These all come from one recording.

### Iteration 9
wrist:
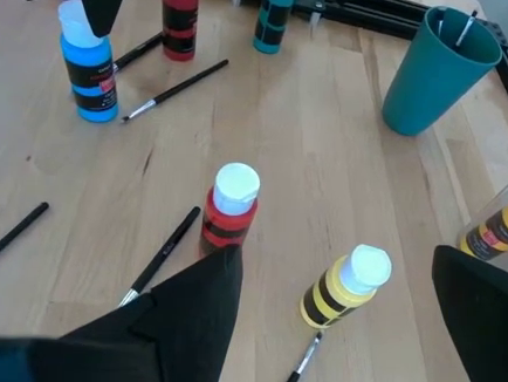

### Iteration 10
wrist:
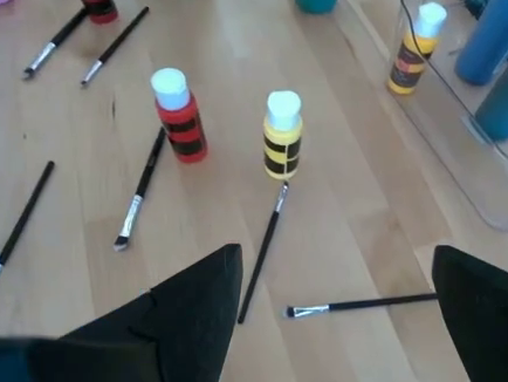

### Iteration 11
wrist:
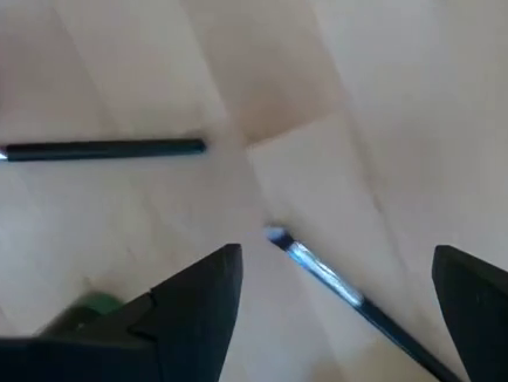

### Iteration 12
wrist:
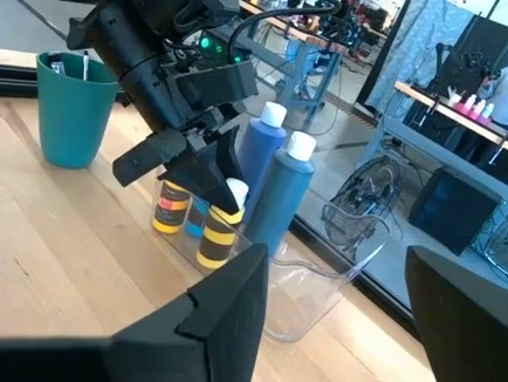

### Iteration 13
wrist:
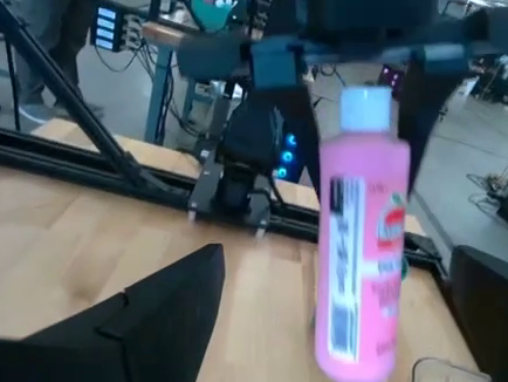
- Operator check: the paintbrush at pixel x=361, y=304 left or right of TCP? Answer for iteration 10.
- right
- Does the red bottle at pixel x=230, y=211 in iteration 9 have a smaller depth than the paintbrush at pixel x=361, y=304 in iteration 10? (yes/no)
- yes
